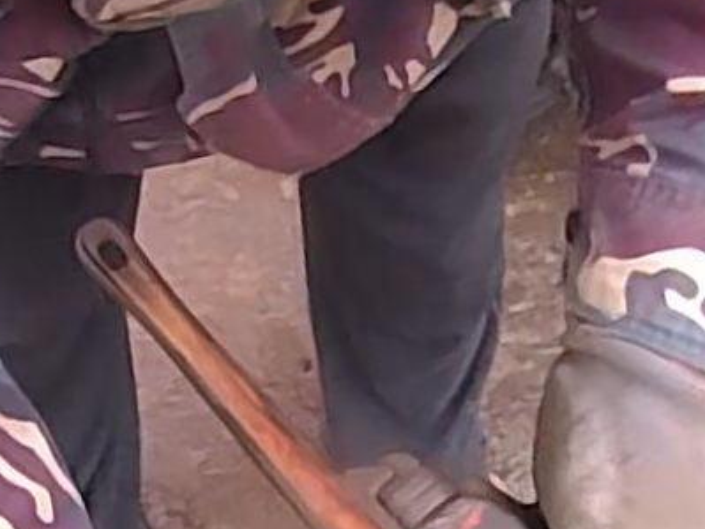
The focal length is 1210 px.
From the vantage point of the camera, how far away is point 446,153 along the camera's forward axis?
77.3 centimetres

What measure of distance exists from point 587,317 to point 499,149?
35.6cm

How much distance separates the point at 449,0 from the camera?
0.627 meters

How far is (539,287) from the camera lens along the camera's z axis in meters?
1.416

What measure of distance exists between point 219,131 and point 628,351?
0.284 m

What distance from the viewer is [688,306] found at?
419 mm

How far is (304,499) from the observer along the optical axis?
45.4 cm

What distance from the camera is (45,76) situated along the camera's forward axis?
1.840ft

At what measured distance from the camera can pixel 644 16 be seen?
0.436 meters

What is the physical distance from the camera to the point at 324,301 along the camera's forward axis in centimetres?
108.2

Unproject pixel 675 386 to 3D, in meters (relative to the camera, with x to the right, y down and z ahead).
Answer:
(0.108, 0.041, 0.414)

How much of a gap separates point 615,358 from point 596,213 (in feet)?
0.184

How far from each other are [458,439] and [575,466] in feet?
2.424

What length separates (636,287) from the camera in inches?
16.76

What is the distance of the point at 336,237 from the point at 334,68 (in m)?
0.312

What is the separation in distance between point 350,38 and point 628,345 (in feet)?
0.866

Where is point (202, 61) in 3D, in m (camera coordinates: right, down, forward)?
(-0.067, -0.090, 0.539)

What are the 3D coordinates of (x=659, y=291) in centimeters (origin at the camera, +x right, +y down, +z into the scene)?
(10.5, 0.9, 42.2)
